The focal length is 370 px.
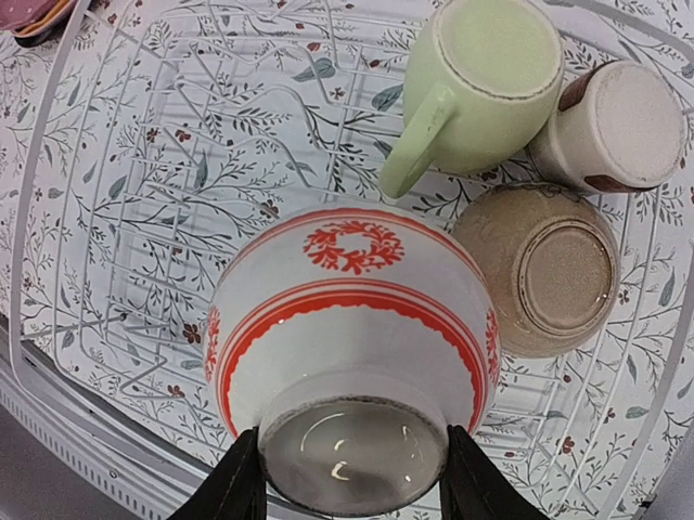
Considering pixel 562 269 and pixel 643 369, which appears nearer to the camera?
pixel 562 269

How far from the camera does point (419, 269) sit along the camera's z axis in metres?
0.097

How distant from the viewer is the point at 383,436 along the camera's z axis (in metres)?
0.080

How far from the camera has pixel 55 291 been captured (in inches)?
12.08

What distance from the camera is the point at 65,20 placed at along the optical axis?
0.276 meters

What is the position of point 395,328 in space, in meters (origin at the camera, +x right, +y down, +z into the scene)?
(0.011, 0.017, 0.088)

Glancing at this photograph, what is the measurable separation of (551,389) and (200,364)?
286 mm

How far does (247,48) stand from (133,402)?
340 millimetres

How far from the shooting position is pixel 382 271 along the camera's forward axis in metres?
0.094

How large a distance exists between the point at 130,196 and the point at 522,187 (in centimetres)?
30.8

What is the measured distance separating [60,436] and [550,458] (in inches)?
20.83

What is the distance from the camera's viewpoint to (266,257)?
0.105 m

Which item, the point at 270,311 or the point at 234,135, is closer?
the point at 270,311

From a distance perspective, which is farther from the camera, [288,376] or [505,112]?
[505,112]

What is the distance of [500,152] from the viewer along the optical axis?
17.4 cm

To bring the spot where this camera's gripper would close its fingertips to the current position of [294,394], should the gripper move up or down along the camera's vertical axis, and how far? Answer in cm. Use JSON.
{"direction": "up", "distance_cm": 2.1}

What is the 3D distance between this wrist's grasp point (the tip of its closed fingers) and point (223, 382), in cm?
4.1

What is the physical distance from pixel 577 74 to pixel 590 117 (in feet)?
0.489

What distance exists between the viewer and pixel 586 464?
0.244 m

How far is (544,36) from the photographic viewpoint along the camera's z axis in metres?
0.121

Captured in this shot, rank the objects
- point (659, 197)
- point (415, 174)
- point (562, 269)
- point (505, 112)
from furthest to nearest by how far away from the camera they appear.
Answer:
point (659, 197) > point (415, 174) > point (562, 269) > point (505, 112)

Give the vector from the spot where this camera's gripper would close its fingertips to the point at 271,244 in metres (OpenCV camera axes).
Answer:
(-0.024, -0.056, 0.014)

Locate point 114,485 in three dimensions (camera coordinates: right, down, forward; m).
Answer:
(-0.270, 0.263, 0.309)

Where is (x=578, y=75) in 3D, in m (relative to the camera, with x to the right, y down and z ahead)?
(0.186, -0.148, 0.234)

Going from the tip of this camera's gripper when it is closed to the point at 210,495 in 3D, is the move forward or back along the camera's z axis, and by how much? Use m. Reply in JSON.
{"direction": "back", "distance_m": 0.033}

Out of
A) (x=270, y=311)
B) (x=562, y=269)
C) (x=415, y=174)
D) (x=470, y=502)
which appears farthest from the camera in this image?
(x=415, y=174)

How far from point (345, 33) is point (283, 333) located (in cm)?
26.0
